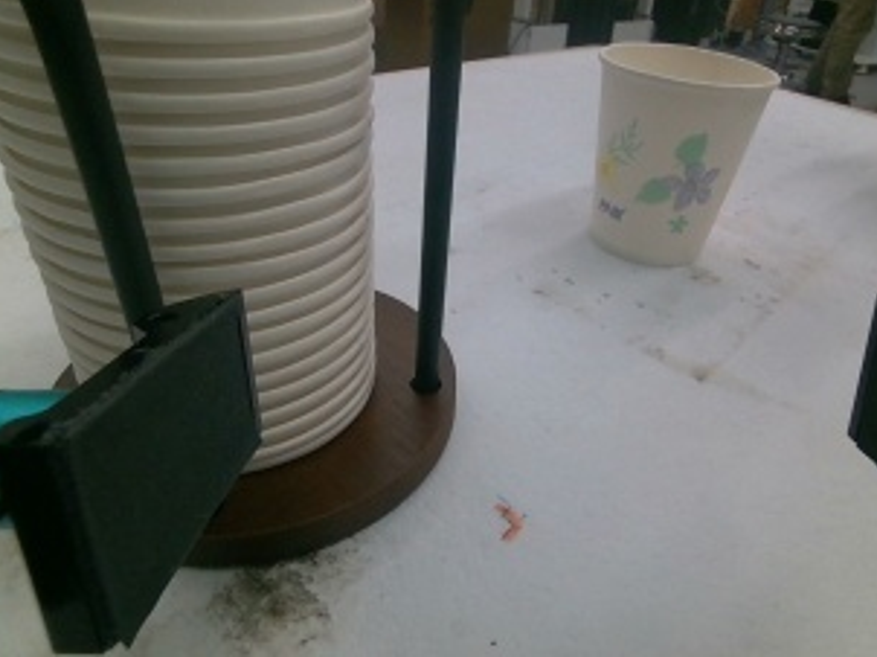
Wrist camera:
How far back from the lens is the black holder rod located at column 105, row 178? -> 9 centimetres
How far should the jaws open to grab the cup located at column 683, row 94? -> 6 centimetres
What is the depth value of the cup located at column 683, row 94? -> 23 centimetres
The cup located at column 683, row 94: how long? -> 10 centimetres
